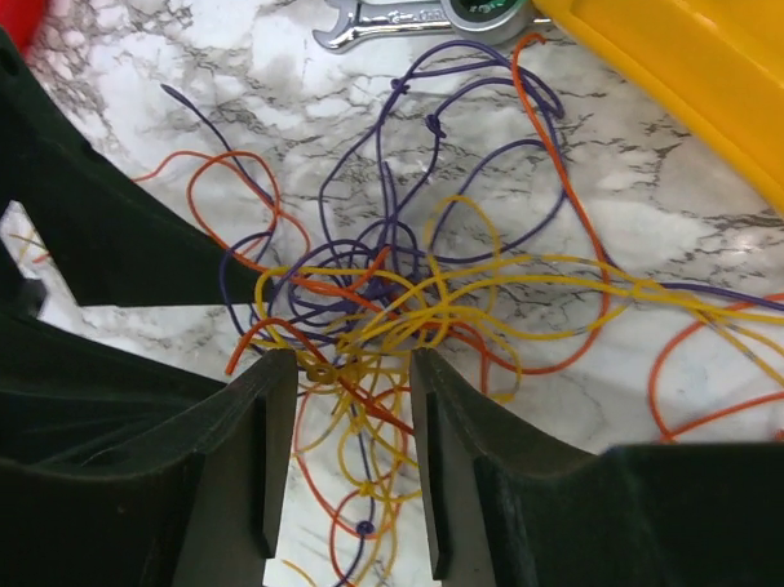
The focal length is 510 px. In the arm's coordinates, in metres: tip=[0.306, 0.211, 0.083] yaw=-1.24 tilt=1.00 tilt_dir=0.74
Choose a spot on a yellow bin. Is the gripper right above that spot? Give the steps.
Yellow bin: pixel (699, 41)
Spot straight below the gripper: (444, 342)
Offset right in the picture ≈ 0.088 m
Offset up in the picture ≈ 0.078 m
Picture right, in the arm's axes = (cos(yaw), sin(yaw)) = (cos(-1.24), sin(-1.24)) = (0.325, -0.946)
Picture up, in the arm's axes = (-sin(yaw), cos(yaw)) = (0.946, 0.325)
Move = offset right × picture right + offset up × picture up = 0.088 × (0.325, -0.946) + 0.078 × (0.946, 0.325) = (0.102, -0.058) m
Target = tip + move = (0.306, 0.211) + (0.102, -0.058) = (0.408, 0.153) m
Length of the move = √(0.102² + (-0.058)²) = 0.117 m
Lined up (within 0.02 m)? 0.117 ≥ 0.02, so no
